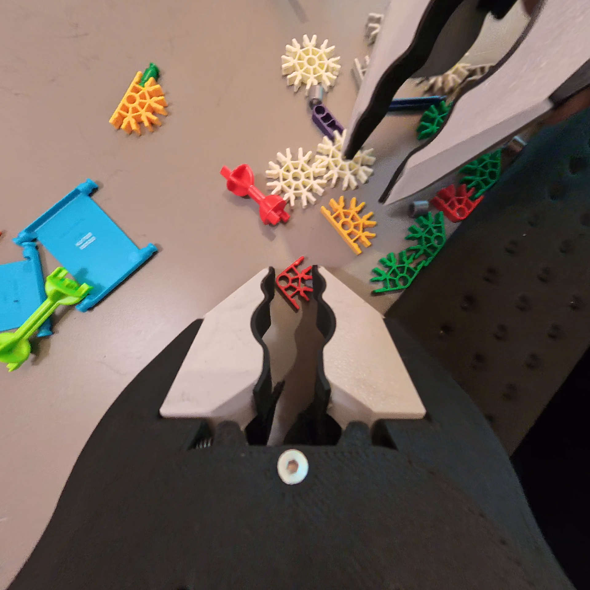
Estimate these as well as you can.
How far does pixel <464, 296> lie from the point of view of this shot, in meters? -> 0.140 m
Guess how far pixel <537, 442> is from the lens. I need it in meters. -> 0.153 m
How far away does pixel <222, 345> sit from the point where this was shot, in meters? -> 0.082 m
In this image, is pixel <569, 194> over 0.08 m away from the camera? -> yes
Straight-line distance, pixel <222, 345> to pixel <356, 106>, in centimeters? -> 12.7 cm
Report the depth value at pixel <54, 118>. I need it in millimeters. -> 154 mm
